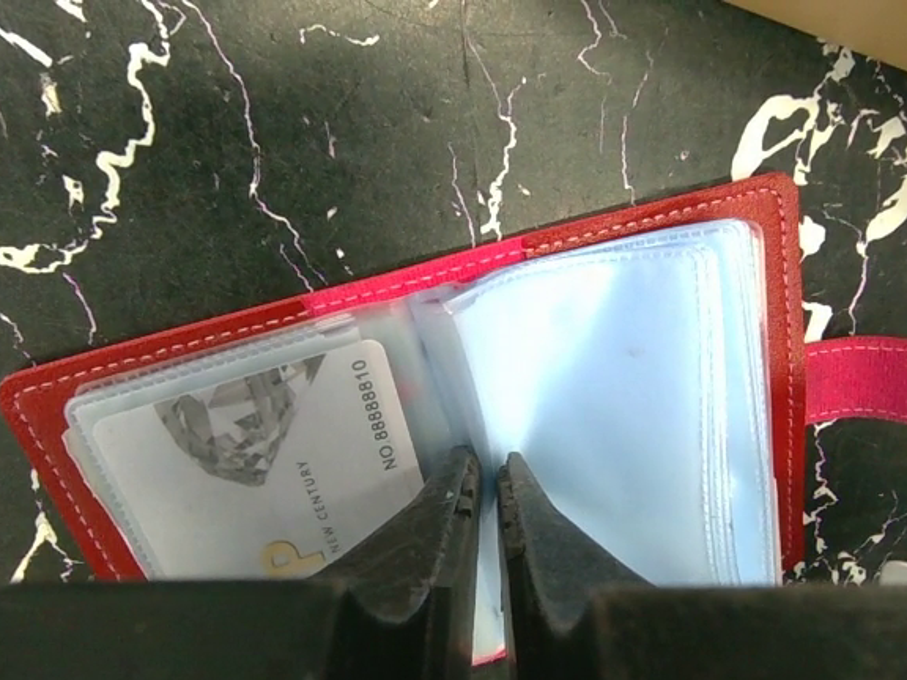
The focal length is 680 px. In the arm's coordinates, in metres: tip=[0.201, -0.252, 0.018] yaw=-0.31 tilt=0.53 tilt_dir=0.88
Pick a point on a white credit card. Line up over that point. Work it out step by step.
White credit card: at (260, 468)
Where the gripper would land: (481, 456)
Error right in the image ≈ -0.046 m
Error up in the image ≈ 0.008 m
Image right, in the arm's axes = (cos(yaw), sin(yaw)) = (cos(-0.31), sin(-0.31)) = (0.952, -0.305)
Image up, in the arm's axes = (-sin(yaw), cos(yaw)) = (0.305, 0.952)
Move = error right · image right + error up · image up = -0.046 · (0.952, -0.305) + 0.008 · (0.305, 0.952) = (-0.041, 0.022) m
Goal = tip + move = (0.201, -0.252) + (-0.041, 0.022) = (0.160, -0.230) m
Distance to move = √((-0.041)² + 0.022²) = 0.047 m
Lined up before the move (within 0.02 m)? 0.047 ≥ 0.02, so no
